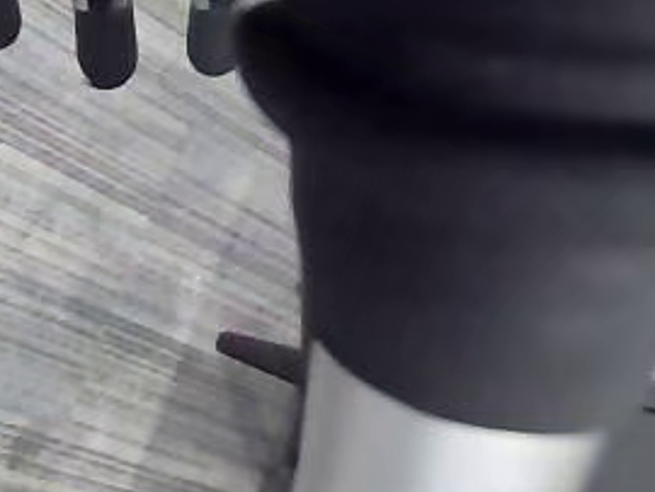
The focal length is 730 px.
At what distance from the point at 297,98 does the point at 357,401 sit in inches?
1.31

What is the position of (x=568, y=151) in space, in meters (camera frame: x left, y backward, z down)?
(-0.020, -0.065, -0.008)

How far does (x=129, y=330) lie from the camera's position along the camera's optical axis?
2.107 feet

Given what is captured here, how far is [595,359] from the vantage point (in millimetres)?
76

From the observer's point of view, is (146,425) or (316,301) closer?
(316,301)

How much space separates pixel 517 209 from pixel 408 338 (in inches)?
0.72

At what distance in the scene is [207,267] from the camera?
0.69m

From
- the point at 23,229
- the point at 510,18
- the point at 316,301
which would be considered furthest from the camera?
the point at 23,229

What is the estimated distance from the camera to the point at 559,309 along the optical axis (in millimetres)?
73

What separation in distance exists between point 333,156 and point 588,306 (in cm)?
2.7

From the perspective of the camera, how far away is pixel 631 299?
73 mm

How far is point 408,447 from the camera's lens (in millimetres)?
83

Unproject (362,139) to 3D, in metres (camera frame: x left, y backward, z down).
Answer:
(-0.003, -0.071, -0.010)

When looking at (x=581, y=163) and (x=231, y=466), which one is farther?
(x=231, y=466)

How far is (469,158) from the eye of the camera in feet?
0.22

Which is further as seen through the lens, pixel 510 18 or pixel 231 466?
pixel 231 466

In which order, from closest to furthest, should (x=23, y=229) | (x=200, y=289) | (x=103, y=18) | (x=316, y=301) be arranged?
(x=316, y=301)
(x=103, y=18)
(x=23, y=229)
(x=200, y=289)

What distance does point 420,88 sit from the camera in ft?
0.22

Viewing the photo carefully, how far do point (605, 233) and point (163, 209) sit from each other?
60.8cm

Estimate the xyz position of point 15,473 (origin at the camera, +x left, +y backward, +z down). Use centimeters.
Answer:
(25.4, -58.9, 18.6)

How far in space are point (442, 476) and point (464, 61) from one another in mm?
44

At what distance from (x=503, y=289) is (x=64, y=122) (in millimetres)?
570

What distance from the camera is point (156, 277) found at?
65.3 centimetres
